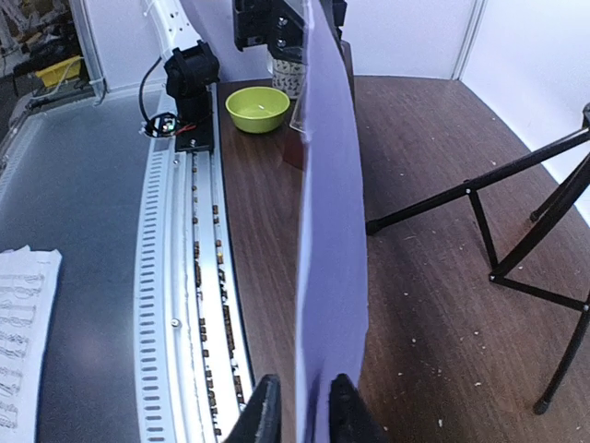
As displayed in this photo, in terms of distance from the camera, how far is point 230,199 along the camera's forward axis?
44.7 cm

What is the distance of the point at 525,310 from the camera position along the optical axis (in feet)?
1.163

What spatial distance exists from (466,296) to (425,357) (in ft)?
0.353

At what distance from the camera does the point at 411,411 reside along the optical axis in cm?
27.9

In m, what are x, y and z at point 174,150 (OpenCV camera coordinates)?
(-0.214, -0.117, 0.500)

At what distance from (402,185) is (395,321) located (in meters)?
0.234

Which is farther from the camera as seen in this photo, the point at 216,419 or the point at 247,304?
the point at 247,304

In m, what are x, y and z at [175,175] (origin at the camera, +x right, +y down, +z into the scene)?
(-0.197, -0.069, 0.469)

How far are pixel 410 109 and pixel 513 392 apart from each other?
58.8 centimetres

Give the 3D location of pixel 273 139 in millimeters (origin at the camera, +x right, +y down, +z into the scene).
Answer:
(-46, -139, 538)

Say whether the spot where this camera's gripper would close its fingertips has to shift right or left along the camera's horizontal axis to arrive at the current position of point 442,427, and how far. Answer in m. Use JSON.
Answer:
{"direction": "right", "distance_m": 0.154}

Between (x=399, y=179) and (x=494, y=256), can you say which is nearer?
(x=494, y=256)

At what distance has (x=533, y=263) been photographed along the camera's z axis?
15.94 inches

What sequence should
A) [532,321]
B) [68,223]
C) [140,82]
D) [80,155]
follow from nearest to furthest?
[532,321] → [68,223] → [80,155] → [140,82]

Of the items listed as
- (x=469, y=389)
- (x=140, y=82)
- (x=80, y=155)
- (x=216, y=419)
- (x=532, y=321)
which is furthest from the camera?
(x=140, y=82)

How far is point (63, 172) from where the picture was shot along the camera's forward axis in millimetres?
464

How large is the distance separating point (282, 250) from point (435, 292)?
8.14 inches

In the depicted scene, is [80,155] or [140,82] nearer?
[80,155]

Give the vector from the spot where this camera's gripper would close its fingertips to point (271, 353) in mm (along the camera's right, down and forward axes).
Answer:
(-32, 90, 225)

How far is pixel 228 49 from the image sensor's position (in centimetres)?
66.5

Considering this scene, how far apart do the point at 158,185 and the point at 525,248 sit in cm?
52.1

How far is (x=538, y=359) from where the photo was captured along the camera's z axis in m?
0.308

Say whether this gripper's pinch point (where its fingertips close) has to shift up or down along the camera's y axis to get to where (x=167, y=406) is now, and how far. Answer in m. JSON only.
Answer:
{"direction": "down", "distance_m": 0.140}

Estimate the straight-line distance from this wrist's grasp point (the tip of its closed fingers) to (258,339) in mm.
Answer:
251

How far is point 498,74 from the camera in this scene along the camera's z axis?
2.237 feet

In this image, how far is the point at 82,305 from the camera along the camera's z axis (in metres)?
0.321

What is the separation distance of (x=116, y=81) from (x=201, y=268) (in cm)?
58.0
